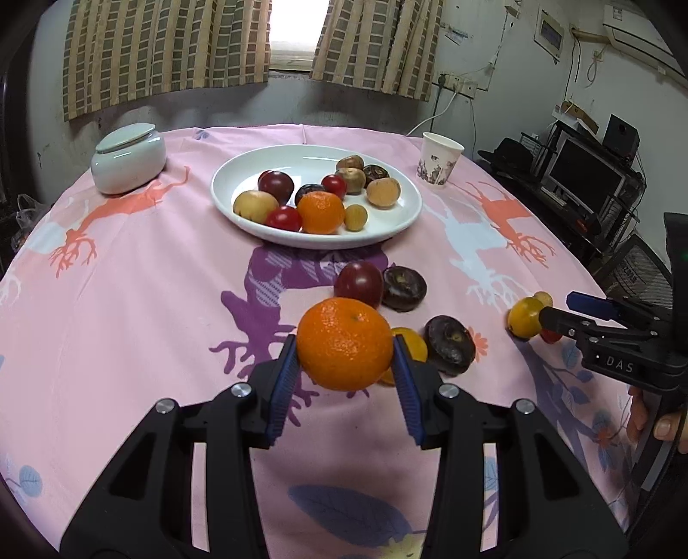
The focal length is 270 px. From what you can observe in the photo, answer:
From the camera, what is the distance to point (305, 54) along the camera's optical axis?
748 mm

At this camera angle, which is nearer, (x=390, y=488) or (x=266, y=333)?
(x=390, y=488)

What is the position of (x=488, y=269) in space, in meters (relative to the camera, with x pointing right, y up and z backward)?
(0.169, 0.004, -0.277)

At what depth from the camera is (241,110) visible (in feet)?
2.717

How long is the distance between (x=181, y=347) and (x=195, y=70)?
0.853 meters

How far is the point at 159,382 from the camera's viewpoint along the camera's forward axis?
0.134 m

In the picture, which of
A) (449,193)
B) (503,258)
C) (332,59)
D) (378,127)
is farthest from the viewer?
(378,127)

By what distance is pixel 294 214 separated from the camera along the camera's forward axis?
0.230m

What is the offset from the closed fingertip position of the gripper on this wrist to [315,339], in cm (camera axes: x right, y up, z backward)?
(-1.1, 0.7, 2.6)

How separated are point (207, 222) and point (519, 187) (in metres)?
1.238

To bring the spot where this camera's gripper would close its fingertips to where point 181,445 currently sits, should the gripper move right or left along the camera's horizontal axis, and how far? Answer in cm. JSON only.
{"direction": "left", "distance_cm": 4.9}

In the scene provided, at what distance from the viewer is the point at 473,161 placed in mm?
1196

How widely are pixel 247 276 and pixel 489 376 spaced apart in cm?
21.7

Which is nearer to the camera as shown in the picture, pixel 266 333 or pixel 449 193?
pixel 266 333

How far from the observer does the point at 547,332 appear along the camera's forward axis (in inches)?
8.12

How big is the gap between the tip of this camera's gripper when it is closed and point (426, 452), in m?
0.095

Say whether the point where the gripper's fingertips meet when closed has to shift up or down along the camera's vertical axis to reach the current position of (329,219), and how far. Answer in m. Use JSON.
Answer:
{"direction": "up", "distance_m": 0.084}

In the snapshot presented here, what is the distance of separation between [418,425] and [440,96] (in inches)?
49.96

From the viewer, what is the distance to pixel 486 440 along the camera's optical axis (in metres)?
0.063

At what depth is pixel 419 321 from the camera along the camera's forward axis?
0.212 m

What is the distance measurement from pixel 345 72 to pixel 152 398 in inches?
39.63

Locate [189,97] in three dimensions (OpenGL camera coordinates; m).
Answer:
(-0.591, 0.670, -0.715)

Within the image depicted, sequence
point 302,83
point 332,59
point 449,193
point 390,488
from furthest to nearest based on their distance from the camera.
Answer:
point 302,83, point 332,59, point 449,193, point 390,488

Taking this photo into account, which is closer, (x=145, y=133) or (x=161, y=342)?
(x=161, y=342)

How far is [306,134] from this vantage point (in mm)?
492

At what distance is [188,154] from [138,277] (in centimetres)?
29.3

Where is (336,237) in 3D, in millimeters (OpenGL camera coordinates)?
(-6, 29, -215)
